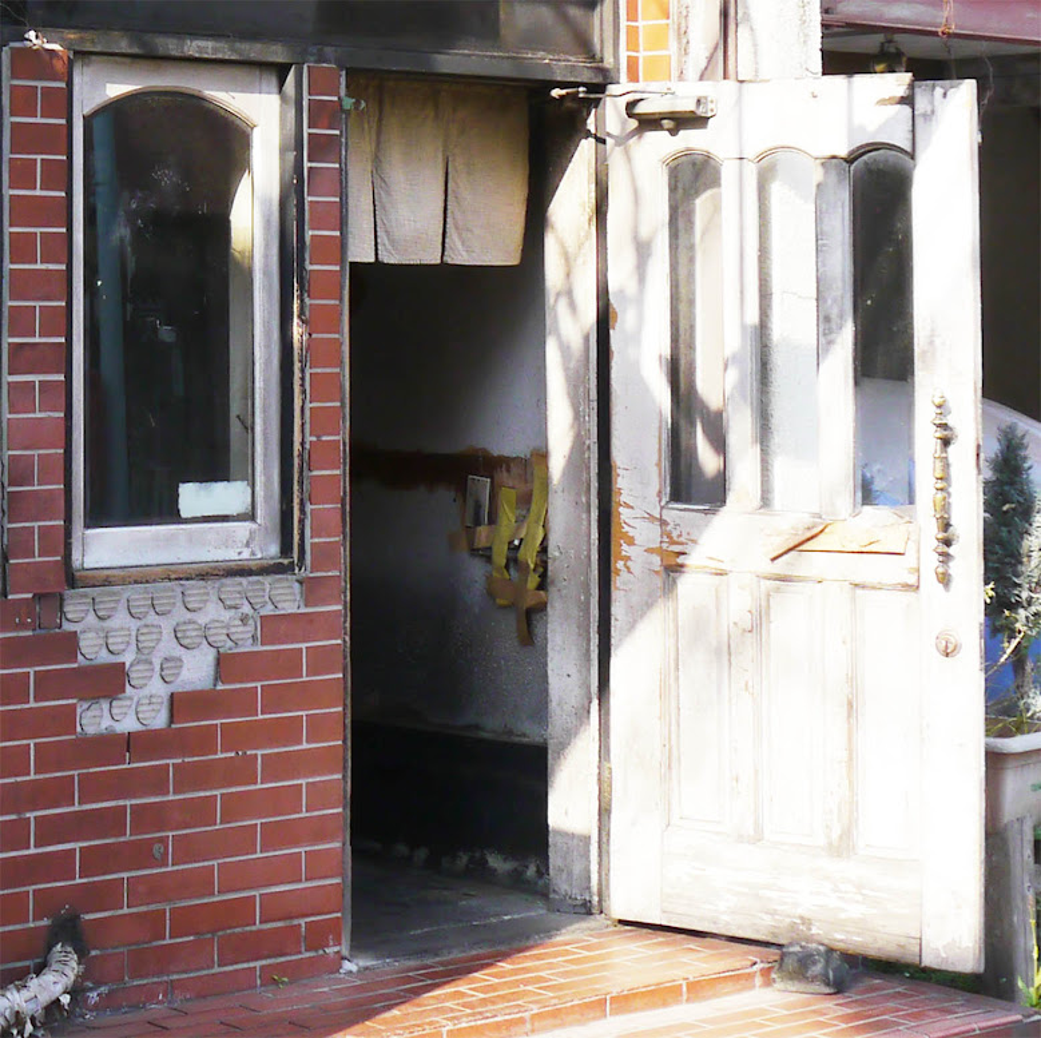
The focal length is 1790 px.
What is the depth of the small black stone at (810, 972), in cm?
546.1
